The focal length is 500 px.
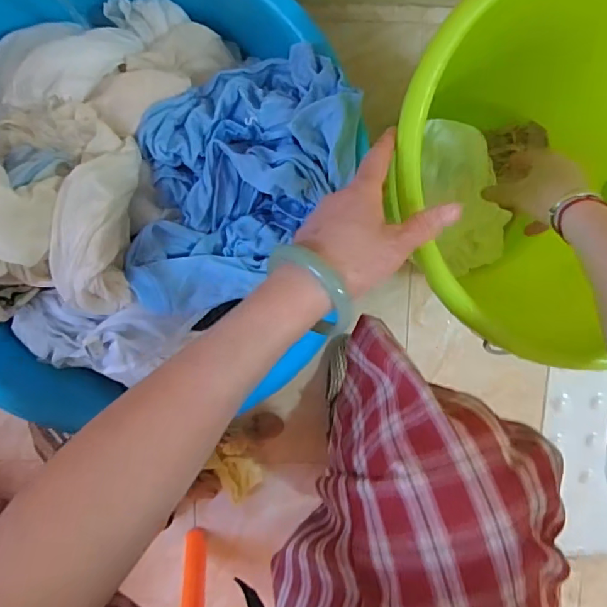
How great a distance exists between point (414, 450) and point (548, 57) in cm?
48.9

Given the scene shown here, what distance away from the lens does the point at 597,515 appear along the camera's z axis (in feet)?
2.46

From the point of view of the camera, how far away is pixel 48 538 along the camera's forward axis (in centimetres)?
22.7

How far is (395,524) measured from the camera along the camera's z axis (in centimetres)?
26.0

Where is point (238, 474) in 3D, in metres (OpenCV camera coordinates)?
(-0.092, 0.240, 0.705)

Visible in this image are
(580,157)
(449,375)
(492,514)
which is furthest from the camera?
(449,375)

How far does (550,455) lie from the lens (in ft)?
0.93

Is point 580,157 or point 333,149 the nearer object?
point 333,149

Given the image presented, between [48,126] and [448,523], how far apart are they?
1.535ft

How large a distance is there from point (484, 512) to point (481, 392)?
489 millimetres

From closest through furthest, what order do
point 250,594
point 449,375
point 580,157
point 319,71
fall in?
point 319,71 → point 250,594 → point 580,157 → point 449,375

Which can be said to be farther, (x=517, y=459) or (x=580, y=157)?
(x=580, y=157)

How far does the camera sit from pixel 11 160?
0.45 metres

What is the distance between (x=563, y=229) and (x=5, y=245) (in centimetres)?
46.9

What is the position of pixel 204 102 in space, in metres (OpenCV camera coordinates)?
(-0.097, -0.197, 0.492)

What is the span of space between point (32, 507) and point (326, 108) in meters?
0.37

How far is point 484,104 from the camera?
0.64 metres

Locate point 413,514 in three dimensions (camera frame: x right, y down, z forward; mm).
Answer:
(56, 106, 253)

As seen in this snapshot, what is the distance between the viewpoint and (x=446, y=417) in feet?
0.90

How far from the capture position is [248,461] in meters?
0.71

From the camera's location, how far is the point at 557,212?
0.43 meters

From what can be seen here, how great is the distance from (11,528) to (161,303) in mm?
253

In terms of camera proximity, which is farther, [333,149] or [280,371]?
[280,371]
